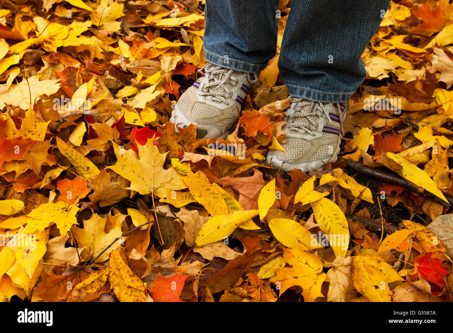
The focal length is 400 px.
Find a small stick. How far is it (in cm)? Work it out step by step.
Location: (118, 239)
Edges: (91, 260), (153, 219)
Span in the image = sqrt((153 - 91)^2 + (260 - 219)^2) = 74 px
Actual span ≈ 11.2 cm
Depth = focal length * actual span / span in the image = 400 * 11.2 / 74 = 60.5 cm
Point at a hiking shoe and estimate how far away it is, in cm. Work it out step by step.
Location: (213, 101)
Edges: (175, 129), (254, 73)
Span in the image = sqrt((254 - 175)^2 + (129 - 73)^2) = 97 px
Actual span ≈ 19.4 cm
Depth = focal length * actual span / span in the image = 400 * 19.4 / 97 = 80.0 cm
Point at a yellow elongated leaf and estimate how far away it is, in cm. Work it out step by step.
Location: (223, 226)
Edges: (195, 241), (256, 209)
Span in the image = sqrt((256 - 195)^2 + (241 - 209)^2) = 69 px
Actual span ≈ 10.9 cm
Depth = focal length * actual span / span in the image = 400 * 10.9 / 69 = 63.2 cm
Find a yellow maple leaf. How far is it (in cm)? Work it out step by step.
Location: (146, 171)
Edges: (113, 147), (181, 189)
Span in the image = sqrt((181 - 113)^2 + (189 - 147)^2) = 80 px
Actual span ≈ 13.3 cm
Depth = focal length * actual span / span in the image = 400 * 13.3 / 80 = 66.5 cm
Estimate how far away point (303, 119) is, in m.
0.78
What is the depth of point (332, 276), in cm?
60.0
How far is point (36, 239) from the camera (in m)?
0.60
